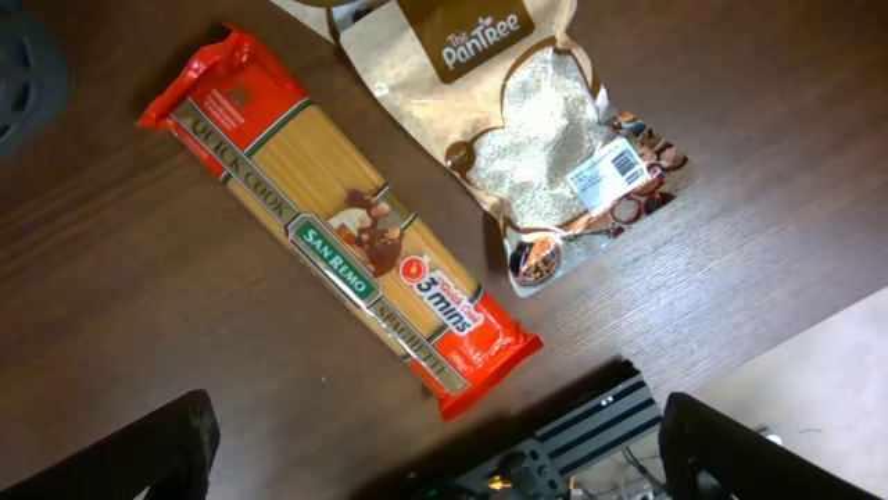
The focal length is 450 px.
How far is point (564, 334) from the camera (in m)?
0.378
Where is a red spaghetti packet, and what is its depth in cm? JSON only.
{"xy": [236, 106], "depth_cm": 28.4}
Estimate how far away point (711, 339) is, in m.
0.390
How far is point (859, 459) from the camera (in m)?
1.425
